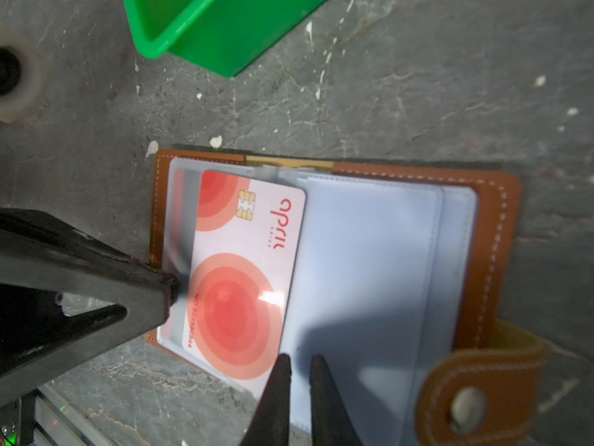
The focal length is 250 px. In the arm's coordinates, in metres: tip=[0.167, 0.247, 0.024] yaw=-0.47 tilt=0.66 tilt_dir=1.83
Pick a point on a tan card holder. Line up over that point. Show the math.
Tan card holder: pixel (500, 251)
Going straight down, the gripper lands at: (304, 360)
Gap right in the picture ≈ 0.064 m
Gap up in the picture ≈ 0.042 m
Picture right, in the arm's axes = (cos(yaw), sin(yaw)) = (cos(-0.47), sin(-0.47)) = (0.892, -0.453)
Picture up, in the arm's axes = (-sin(yaw), cos(yaw)) = (0.453, 0.892)
Move = gap right * picture right + gap up * picture up = 0.064 * (0.892, -0.453) + 0.042 * (0.453, 0.892) = (0.076, 0.008) m
Goal = tip + move = (0.167, 0.247) + (0.076, 0.008) = (0.243, 0.255) m
Length of the move = sqrt(0.076^2 + 0.008^2) = 0.076 m
Lined up before moving (within 0.02 m)? 0.076 >= 0.02, so no
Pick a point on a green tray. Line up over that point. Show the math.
Green tray: pixel (221, 38)
Going straight down, the gripper lands at: (304, 360)
Gap right in the picture ≈ -0.026 m
Gap up in the picture ≈ 0.118 m
Picture right, in the arm's axes = (cos(yaw), sin(yaw)) = (cos(-0.47), sin(-0.47)) = (0.892, -0.453)
Picture up, in the arm's axes = (-sin(yaw), cos(yaw)) = (0.453, 0.892)
Move = gap right * picture right + gap up * picture up = -0.026 * (0.892, -0.453) + 0.118 * (0.453, 0.892) = (0.030, 0.117) m
Goal = tip + move = (0.167, 0.247) + (0.030, 0.117) = (0.197, 0.364) m
Length of the move = sqrt(0.030^2 + 0.117^2) = 0.121 m
Lined up before moving (within 0.02 m)? 0.121 >= 0.02, so no
